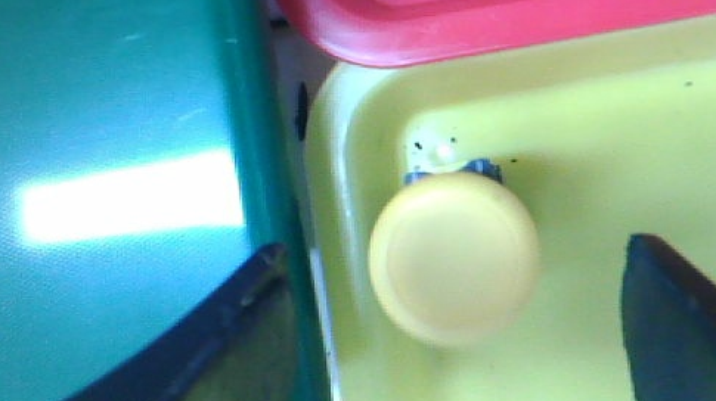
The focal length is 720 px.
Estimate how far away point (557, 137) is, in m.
0.239
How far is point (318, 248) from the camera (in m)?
0.210
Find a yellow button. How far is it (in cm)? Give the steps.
Position in the image: (453, 241)
Opposite edges: (453, 173), (453, 345)
Apparent size = 345 - 173 = 172 px
Actual size ~ 3.8 cm
Distance from the camera = focal length * actual size / apparent size = 720 * 3.8 / 172 = 15.9 cm
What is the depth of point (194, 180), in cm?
17.2
